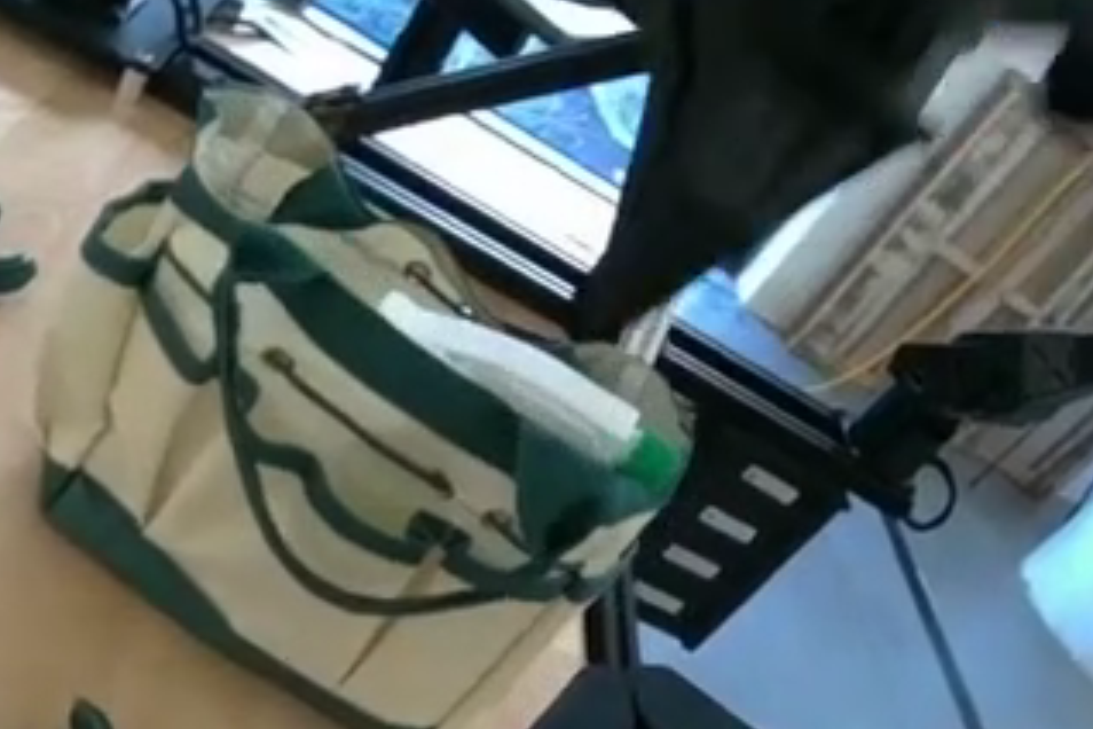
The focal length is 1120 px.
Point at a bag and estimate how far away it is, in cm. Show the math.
Position in the image: (362, 527)
Endpoints: (90, 232), (531, 661)
Size in pixels = √((531 - 90)² + (661 - 232)²) = 615 px
Physical size ≈ 18.8 cm
Distance = focal length × physical size / size in pixels = 1120 × 18.8 / 615 = 34.2 cm
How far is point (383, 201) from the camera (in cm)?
67.8
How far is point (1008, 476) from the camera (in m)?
4.148
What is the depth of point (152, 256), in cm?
32.9
